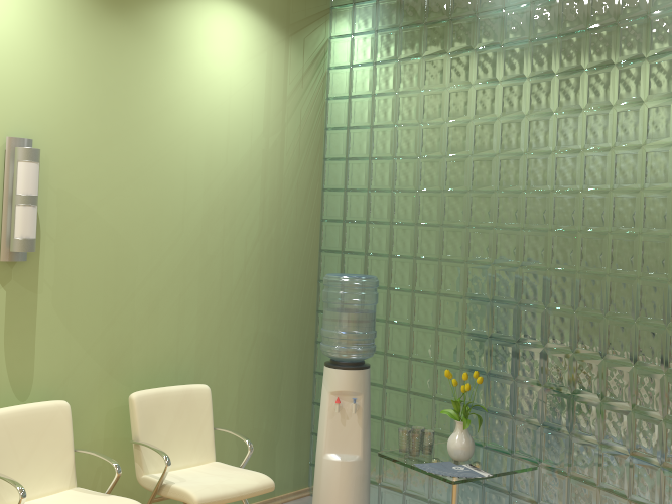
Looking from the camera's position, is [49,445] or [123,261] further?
[123,261]

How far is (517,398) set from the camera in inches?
186

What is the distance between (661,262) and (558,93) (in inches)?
42.6

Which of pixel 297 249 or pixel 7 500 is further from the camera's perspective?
pixel 297 249

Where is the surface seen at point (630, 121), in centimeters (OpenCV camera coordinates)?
(136, -61, 411)

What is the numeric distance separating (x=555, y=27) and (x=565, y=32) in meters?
0.08

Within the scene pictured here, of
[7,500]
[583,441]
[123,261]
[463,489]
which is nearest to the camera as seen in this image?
[7,500]

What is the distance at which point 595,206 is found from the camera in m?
4.30

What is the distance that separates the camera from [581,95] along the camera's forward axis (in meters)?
4.38

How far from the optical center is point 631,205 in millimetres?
4095

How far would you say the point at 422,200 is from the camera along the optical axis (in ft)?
17.3

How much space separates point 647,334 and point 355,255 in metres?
2.12

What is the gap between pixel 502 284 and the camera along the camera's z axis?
15.8 ft

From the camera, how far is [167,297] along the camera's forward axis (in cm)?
495

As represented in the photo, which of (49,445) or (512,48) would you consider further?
(512,48)

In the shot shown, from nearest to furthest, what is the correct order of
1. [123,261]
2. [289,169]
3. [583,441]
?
[583,441], [123,261], [289,169]

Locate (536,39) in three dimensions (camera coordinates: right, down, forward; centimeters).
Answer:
(105, -111, 464)

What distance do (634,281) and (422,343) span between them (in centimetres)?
153

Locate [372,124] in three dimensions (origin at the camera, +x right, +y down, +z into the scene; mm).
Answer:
(228, -800, 5571)

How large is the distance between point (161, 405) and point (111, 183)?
3.87 feet

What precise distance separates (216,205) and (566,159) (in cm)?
199

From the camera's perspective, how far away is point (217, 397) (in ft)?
17.3

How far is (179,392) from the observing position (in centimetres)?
479
